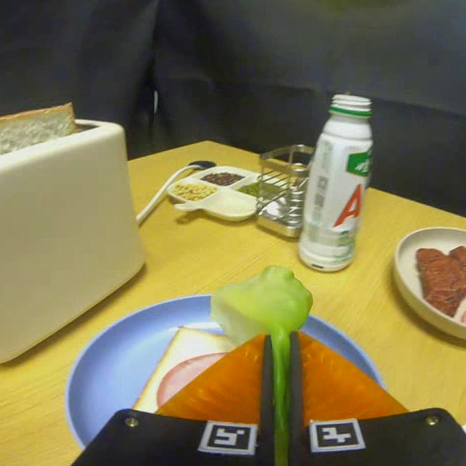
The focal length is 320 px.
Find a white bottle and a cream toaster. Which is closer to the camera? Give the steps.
White bottle: pixel (336, 184), depth ≈ 29.9 cm
Cream toaster: pixel (21, 238), depth ≈ 15.4 cm
Compare the depths: 15.4 < 29.9
Closer to the camera: cream toaster
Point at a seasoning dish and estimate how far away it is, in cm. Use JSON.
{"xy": [214, 194], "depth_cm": 46.0}
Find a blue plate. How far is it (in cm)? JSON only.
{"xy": [114, 356], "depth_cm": 17.5}
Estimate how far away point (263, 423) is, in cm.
6.9
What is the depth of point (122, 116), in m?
0.789
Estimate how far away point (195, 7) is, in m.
0.656
